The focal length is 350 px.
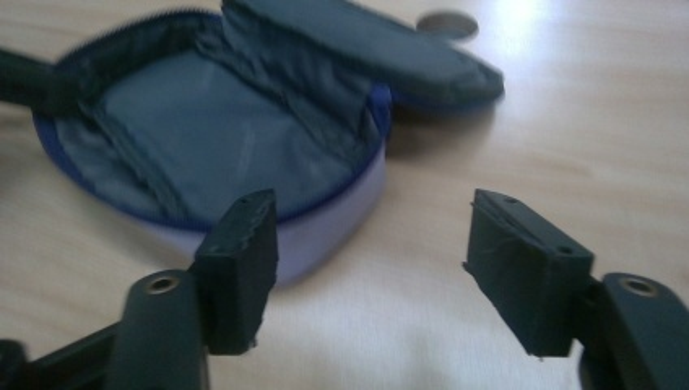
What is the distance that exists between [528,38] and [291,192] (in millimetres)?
228

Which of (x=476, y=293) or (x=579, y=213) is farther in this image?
(x=579, y=213)

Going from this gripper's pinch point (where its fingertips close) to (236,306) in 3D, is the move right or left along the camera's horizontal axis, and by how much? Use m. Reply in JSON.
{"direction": "left", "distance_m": 0.030}

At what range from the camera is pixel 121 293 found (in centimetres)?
17.0

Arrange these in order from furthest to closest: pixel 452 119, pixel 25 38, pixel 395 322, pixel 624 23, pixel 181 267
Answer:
1. pixel 25 38
2. pixel 624 23
3. pixel 452 119
4. pixel 181 267
5. pixel 395 322

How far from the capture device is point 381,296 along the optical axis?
16.2 cm

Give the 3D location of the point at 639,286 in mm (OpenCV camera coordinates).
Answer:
(54, 17, 65)

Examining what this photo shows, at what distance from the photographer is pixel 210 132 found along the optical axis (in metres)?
0.22

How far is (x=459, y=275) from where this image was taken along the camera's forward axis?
165 mm

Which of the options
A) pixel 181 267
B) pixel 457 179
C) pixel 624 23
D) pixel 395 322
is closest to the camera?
pixel 395 322

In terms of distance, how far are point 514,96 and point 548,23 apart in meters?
0.10

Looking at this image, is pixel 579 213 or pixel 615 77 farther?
pixel 615 77

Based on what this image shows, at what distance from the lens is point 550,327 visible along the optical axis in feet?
0.24

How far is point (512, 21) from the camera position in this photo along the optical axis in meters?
0.29

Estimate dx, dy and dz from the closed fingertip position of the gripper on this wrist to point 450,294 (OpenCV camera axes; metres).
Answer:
(0.040, 0.039, 0.048)

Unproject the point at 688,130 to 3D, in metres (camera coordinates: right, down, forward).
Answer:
(0.204, -0.038, 0.209)

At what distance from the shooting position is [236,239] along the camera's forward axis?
74mm

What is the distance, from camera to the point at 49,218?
7.80 inches

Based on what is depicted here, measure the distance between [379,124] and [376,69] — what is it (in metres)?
0.03

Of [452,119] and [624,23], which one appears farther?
[624,23]

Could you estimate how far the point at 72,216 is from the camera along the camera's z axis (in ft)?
0.65

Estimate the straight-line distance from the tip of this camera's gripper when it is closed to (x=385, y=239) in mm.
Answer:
69

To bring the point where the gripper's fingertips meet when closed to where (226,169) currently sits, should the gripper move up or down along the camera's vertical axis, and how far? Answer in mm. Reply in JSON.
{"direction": "up", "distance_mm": 21}

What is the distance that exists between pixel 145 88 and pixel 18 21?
0.712ft

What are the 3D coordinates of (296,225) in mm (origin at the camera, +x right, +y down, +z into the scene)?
(-21, 14, 160)

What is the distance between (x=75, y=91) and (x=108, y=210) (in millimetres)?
85

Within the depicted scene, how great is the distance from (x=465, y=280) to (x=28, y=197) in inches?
9.86
